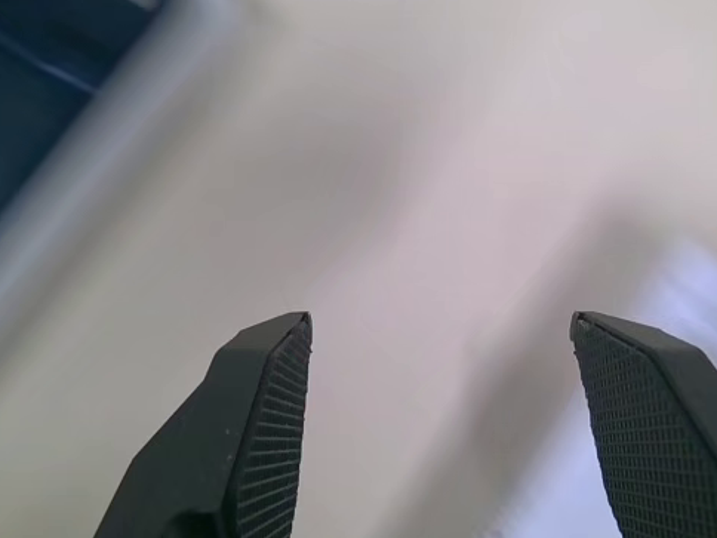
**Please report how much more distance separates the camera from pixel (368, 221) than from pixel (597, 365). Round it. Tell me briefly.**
Pixel (368, 221) is farther by 0.08 m.

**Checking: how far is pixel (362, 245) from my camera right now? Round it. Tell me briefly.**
The camera is 0.17 m from pixel (362, 245).

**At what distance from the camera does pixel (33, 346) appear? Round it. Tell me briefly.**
Depth: 0.16 m.

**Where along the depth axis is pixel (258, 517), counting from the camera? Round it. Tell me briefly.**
Somewhere near 0.07 m.

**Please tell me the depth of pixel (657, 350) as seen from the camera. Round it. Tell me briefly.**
Somewhere near 0.07 m.

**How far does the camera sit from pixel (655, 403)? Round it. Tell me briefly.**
Roughly 0.07 m from the viewpoint.

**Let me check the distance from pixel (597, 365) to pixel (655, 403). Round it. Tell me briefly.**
Best guess: 0.02 m.

